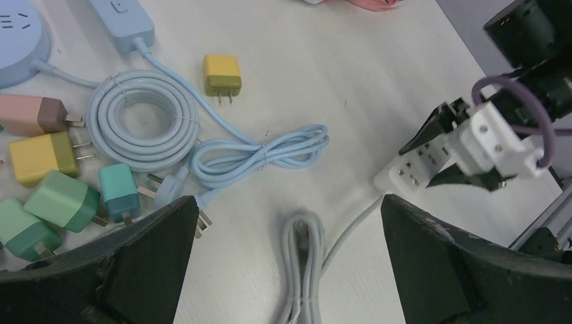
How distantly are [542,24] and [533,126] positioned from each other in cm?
9.1

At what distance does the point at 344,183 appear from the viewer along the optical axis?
42.0 centimetres

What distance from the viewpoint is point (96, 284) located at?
74 mm

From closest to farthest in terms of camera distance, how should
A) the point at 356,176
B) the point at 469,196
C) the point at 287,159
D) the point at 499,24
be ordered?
the point at 499,24, the point at 287,159, the point at 356,176, the point at 469,196

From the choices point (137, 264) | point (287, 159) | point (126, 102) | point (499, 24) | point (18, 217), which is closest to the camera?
point (137, 264)

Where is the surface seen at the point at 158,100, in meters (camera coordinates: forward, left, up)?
(0.344, 0.137, 0.066)

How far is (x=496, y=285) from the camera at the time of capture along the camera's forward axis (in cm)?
6.4

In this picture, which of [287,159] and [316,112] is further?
[316,112]

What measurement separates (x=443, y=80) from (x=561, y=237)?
343 millimetres

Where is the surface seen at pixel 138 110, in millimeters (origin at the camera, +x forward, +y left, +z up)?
(355, 162, 56)

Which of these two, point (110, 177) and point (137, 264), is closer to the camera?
point (137, 264)

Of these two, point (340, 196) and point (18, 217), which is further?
point (340, 196)

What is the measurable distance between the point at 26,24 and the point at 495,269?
420mm

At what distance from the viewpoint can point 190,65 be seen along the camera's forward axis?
397mm

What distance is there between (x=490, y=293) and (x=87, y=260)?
92mm

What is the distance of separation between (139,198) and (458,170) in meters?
0.339

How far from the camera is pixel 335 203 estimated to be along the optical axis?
405mm

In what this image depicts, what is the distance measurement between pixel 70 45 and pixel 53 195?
190 millimetres

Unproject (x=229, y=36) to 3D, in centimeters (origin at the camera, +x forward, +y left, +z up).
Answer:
(43.5, 7.7, 17.0)

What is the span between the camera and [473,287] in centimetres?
7.3

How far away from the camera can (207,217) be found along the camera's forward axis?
1.066 feet

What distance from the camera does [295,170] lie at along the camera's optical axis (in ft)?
1.313

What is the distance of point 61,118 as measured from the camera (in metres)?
0.295
